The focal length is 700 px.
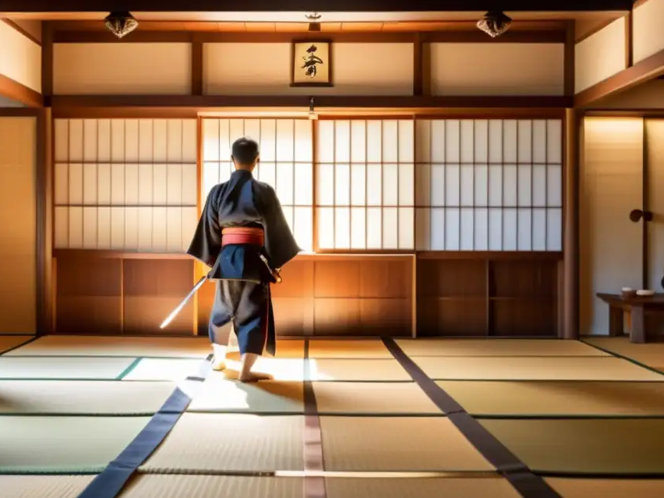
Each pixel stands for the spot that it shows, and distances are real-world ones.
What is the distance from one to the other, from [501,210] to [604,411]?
2.94 meters

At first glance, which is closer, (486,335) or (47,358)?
(47,358)

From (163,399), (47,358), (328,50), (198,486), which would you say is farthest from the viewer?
(328,50)

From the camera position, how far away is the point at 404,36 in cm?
588

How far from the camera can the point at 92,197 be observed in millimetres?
5923

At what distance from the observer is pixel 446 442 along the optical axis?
8.83 feet

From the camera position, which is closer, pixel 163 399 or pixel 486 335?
pixel 163 399

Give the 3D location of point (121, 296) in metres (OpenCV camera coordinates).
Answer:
(-1.79, 0.41, 5.89)

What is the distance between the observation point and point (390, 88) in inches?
231

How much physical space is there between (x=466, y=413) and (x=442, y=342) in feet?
8.11

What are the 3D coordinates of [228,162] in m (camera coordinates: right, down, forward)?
(-0.88, -0.74, 5.90)

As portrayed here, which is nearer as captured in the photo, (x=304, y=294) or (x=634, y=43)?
(x=634, y=43)

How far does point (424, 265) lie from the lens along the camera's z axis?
5969 millimetres

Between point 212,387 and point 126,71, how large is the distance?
10.7ft

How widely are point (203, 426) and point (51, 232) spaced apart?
3.60 metres

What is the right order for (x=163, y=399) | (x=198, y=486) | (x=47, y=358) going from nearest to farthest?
(x=198, y=486)
(x=163, y=399)
(x=47, y=358)

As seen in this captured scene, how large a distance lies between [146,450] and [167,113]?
392 centimetres

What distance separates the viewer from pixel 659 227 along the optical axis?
6.17 m

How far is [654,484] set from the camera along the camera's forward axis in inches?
87.4

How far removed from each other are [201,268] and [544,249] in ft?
9.57

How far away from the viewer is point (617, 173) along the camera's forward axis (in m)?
6.12

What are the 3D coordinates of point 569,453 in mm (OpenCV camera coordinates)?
(870, 749, 2560)

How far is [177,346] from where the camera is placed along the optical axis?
523 cm
